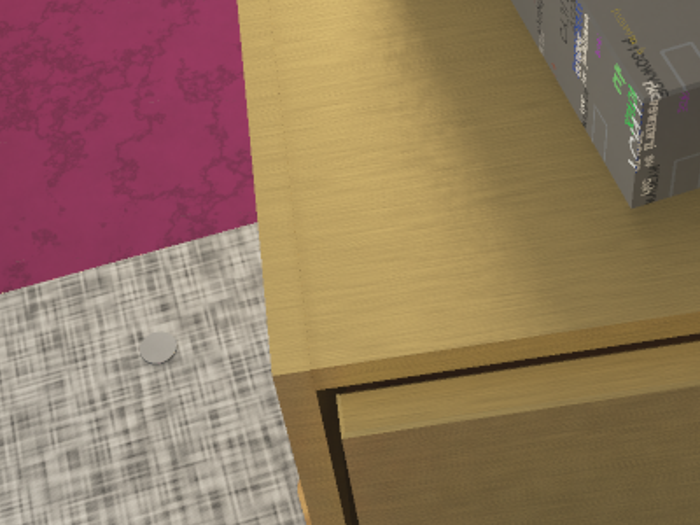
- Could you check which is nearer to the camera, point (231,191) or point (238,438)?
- point (238,438)
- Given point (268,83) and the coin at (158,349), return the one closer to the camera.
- point (268,83)
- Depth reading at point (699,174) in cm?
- 32.3 cm
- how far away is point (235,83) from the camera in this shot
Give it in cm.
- 207.0 cm
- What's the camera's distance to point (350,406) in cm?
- 31.4 cm
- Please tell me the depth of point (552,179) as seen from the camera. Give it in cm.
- 33.5 cm
